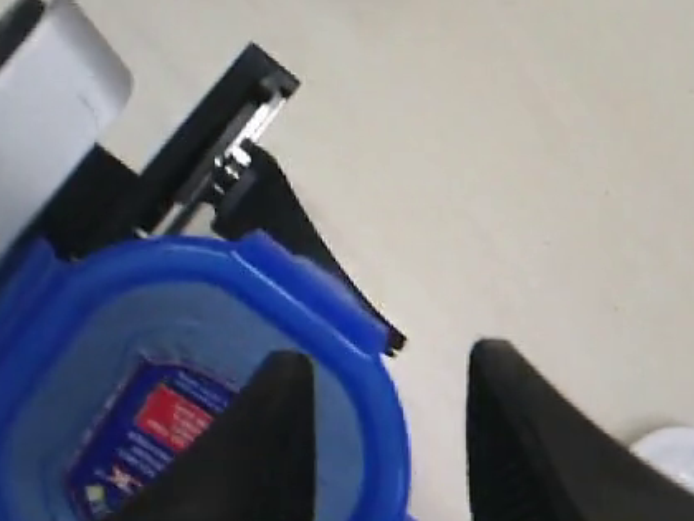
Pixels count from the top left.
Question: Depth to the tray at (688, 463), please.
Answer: Around 36.5 cm.

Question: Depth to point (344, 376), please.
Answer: Around 16.2 cm.

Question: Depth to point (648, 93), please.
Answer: Around 39.6 cm.

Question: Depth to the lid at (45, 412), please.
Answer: Around 16.8 cm.

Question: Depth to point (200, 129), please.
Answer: Around 22.0 cm.

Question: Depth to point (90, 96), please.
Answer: Around 16.8 cm.

